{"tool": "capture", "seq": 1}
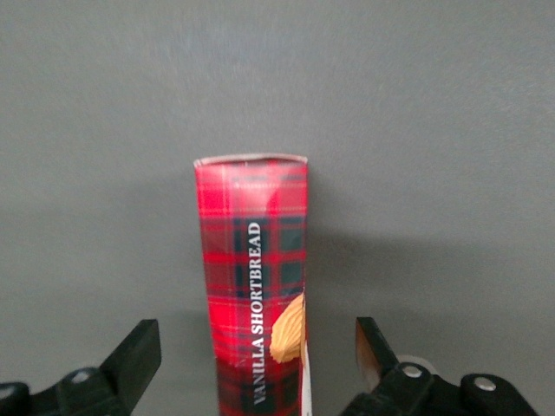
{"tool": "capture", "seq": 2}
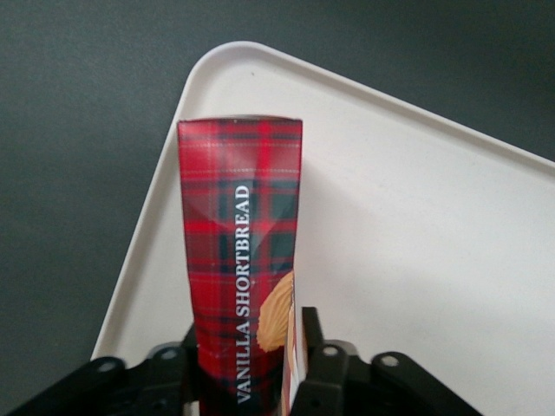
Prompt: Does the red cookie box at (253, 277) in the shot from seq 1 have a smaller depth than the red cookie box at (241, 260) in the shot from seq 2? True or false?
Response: False

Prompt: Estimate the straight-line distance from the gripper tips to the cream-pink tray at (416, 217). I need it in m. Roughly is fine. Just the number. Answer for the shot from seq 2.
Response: 0.12

